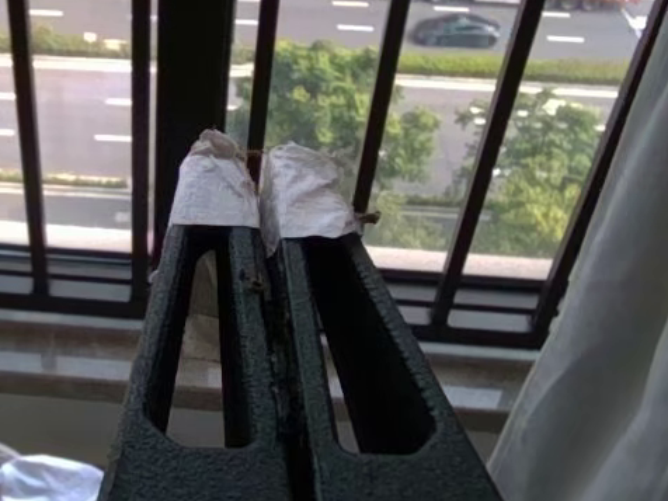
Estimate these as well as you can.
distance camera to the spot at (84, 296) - 118.4cm
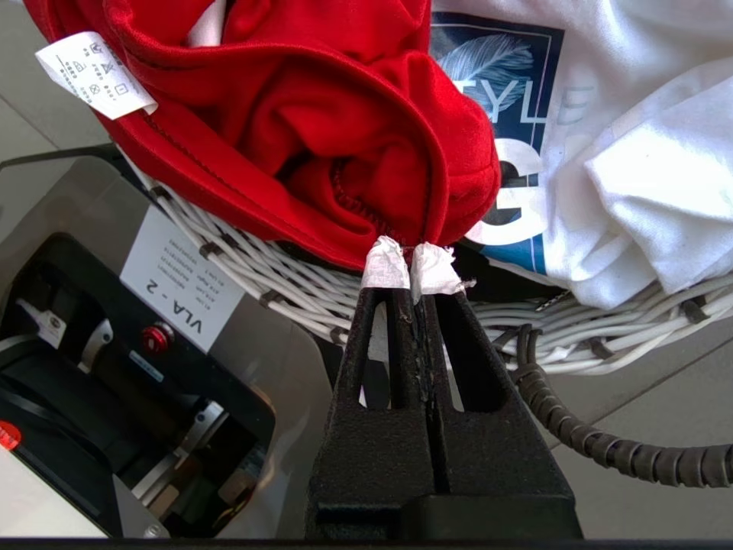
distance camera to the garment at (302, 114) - 15.5cm
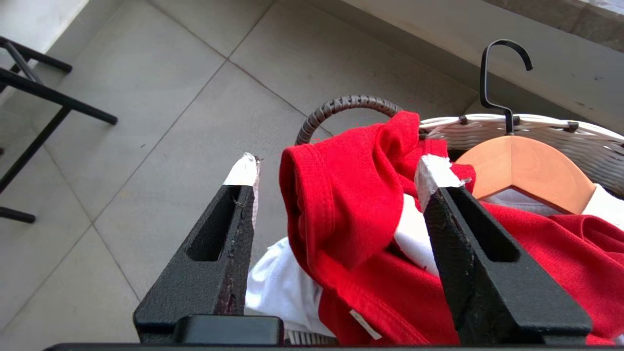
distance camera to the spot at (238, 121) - 84.6cm
